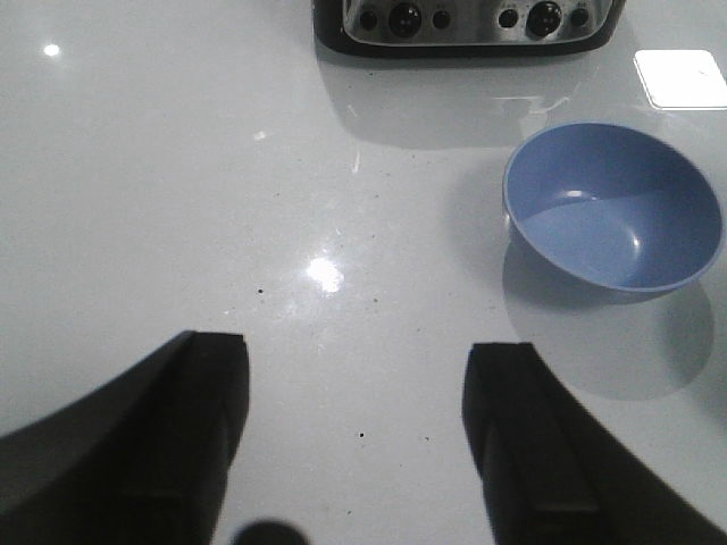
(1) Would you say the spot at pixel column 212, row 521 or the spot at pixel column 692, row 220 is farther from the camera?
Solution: The spot at pixel column 692, row 220 lies farther out.
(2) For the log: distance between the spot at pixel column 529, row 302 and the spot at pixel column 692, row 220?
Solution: It's about 115 mm.
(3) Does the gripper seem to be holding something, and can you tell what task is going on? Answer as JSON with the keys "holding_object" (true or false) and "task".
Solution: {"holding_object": false, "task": "unclear; the gripper is open over a table, perhaps before picking something up"}
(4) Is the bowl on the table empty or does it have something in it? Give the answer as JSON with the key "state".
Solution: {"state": "empty"}
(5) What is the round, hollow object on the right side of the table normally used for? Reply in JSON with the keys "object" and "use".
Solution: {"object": "bowl", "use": "holding food or other small items"}
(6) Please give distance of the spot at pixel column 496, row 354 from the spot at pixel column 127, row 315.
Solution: About 317 mm, straight-line.
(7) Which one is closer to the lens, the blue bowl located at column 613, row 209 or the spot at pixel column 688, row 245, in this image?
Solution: Closer: the spot at pixel column 688, row 245
